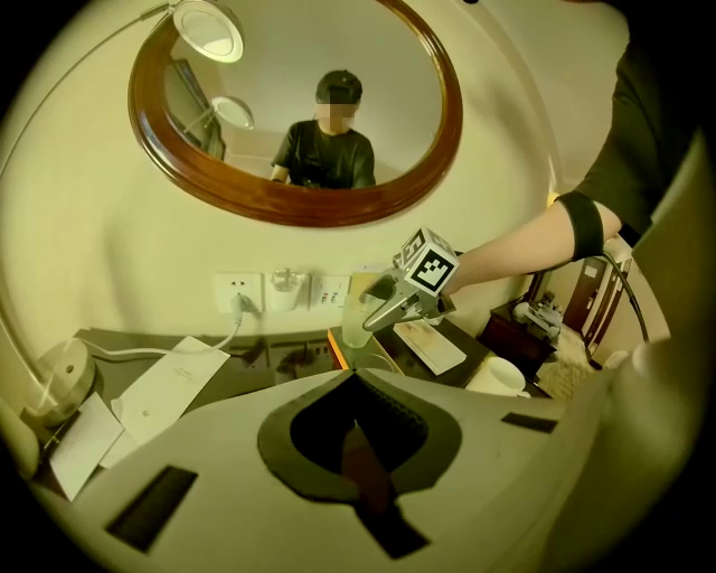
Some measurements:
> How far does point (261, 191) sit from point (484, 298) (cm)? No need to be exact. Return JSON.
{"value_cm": 114}
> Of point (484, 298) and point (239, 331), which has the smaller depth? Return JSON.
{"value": "point (239, 331)"}
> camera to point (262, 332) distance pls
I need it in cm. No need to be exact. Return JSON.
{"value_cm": 35}
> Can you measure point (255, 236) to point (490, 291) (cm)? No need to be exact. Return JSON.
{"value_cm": 118}
